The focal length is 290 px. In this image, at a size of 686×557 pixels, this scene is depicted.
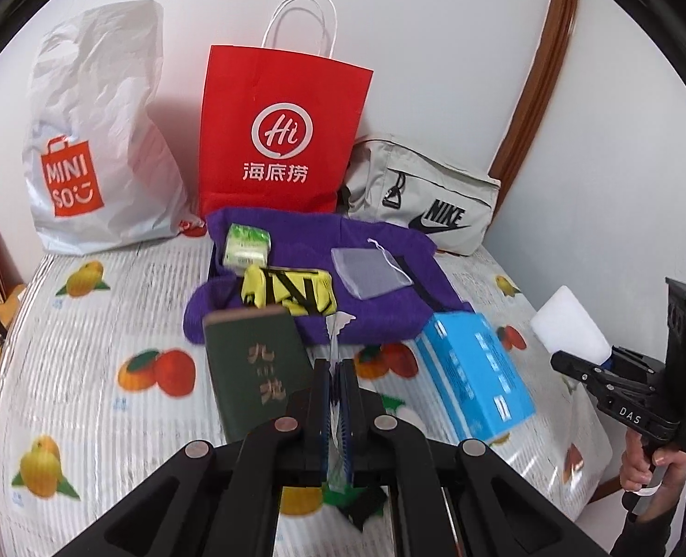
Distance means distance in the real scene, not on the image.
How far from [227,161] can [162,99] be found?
184 millimetres

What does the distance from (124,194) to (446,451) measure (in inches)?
14.48

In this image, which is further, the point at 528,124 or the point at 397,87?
the point at 528,124

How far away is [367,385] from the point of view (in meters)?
0.28

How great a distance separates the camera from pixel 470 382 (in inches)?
9.99

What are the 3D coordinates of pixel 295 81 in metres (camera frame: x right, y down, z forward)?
(-0.060, -0.261, 0.307)

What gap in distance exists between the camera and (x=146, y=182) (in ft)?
0.89

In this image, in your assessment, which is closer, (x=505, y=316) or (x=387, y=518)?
(x=387, y=518)

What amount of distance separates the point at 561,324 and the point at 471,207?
36.6 cm

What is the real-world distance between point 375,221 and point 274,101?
26.1 cm

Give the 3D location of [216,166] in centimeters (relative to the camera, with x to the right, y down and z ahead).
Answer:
(-17.8, -16.2, 35.5)

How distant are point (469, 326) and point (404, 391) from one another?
0.11m

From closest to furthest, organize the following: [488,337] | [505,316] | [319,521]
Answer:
1. [319,521]
2. [488,337]
3. [505,316]

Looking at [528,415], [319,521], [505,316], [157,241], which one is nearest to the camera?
[319,521]

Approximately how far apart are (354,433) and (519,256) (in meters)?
0.79

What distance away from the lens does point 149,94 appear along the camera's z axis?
21.7 cm

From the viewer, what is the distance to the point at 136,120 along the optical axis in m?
0.21

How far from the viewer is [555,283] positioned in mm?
581

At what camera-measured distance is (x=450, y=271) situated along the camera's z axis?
1.657 ft

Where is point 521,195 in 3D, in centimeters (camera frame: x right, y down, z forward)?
(49.3, -23.5, 65.3)

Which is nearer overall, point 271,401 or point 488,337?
point 271,401

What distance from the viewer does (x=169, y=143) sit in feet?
1.25

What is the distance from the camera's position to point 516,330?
438 millimetres
